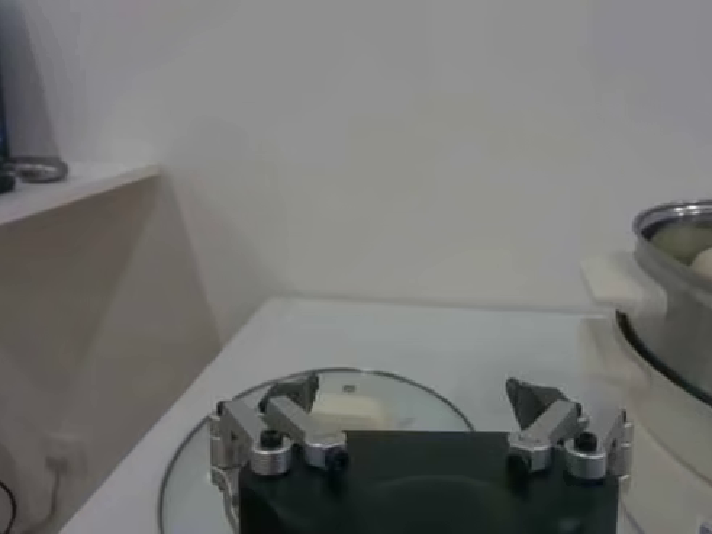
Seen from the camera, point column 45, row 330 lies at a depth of 0.94 m.
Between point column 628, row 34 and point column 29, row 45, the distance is 0.84 m.
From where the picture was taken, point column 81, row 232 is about 0.84 m away.
